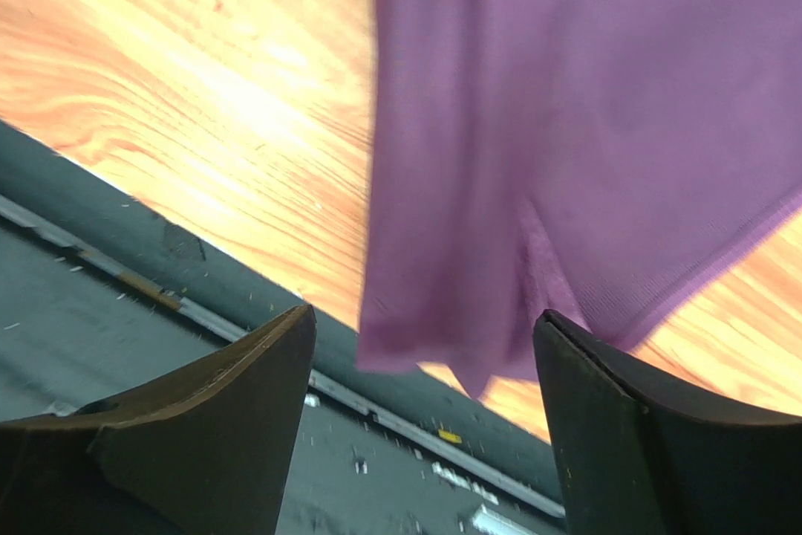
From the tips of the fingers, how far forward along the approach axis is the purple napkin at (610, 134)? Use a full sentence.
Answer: The fingertips would draw level with the purple napkin at (610, 134) after a forward move of 7.9 centimeters.
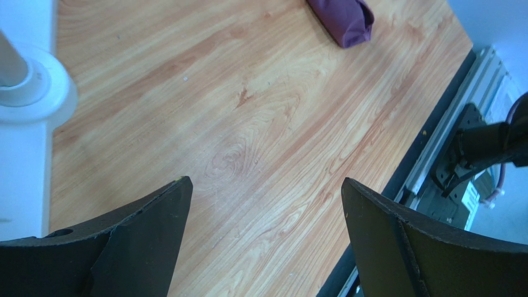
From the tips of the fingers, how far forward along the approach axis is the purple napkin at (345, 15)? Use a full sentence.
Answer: The fingertips would draw level with the purple napkin at (345, 15) after a forward move of 26.0 centimeters.
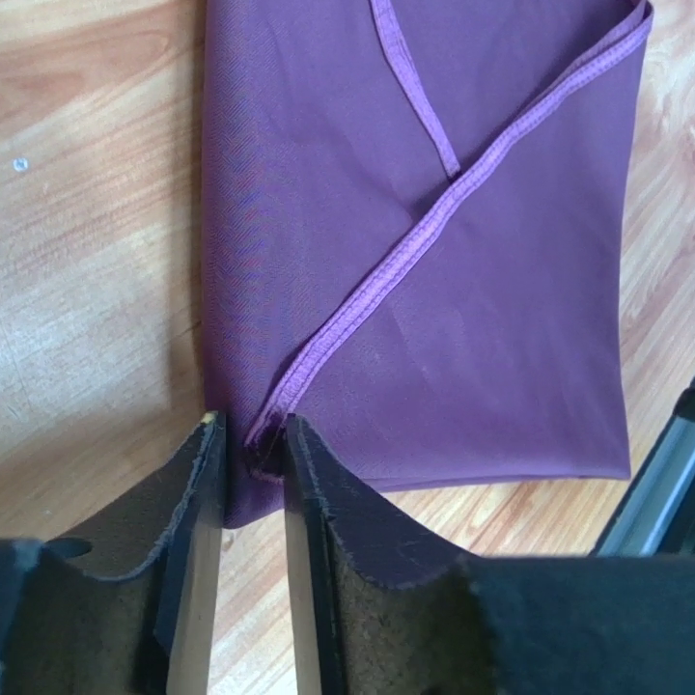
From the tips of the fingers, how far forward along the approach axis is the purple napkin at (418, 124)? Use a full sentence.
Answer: The fingertips would draw level with the purple napkin at (418, 124) after a forward move of 11.2 centimeters.
